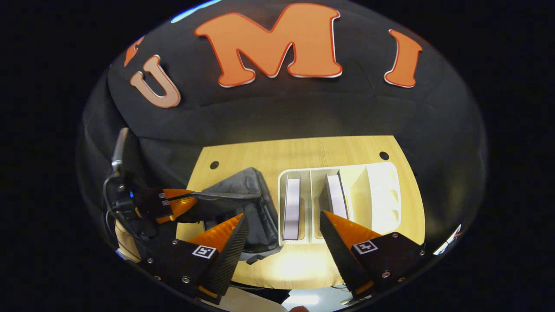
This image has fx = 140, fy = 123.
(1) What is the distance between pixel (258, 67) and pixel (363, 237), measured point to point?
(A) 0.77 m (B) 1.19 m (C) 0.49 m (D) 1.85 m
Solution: C
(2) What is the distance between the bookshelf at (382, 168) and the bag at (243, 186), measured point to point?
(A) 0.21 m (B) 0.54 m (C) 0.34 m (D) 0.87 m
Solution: B
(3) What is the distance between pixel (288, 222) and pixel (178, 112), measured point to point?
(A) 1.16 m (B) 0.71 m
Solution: B
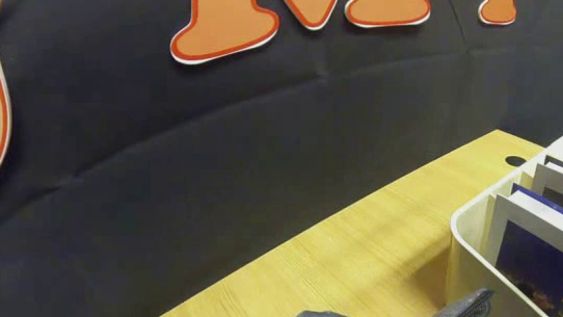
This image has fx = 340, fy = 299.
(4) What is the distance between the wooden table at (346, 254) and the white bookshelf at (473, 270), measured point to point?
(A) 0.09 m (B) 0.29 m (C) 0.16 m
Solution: B
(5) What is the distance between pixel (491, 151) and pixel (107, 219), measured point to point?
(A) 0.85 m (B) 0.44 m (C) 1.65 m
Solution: A
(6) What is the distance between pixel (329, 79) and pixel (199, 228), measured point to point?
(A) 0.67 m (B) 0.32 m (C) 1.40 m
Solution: B
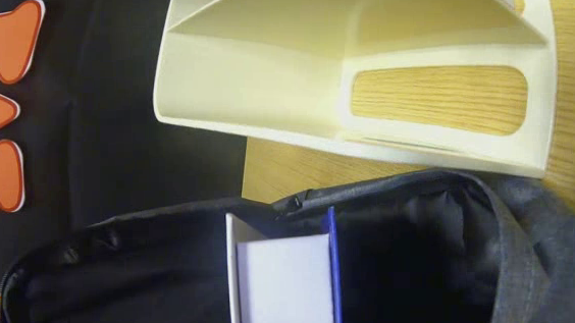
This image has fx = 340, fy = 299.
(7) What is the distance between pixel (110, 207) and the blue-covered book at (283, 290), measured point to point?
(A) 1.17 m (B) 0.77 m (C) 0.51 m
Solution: C
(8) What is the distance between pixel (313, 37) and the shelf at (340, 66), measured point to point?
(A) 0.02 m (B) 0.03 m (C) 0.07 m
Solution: C
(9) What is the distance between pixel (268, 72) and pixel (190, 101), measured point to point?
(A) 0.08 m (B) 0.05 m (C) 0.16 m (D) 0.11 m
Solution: A
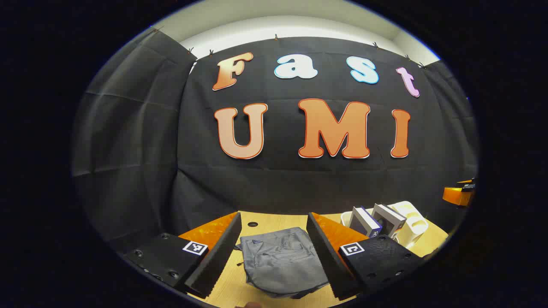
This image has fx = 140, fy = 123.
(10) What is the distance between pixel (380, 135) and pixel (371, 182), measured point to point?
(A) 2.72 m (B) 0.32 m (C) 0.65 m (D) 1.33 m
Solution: B
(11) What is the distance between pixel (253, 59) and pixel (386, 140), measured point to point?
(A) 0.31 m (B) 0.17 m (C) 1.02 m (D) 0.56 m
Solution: C
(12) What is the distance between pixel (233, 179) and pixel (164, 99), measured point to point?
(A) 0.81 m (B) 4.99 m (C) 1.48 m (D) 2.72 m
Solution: A
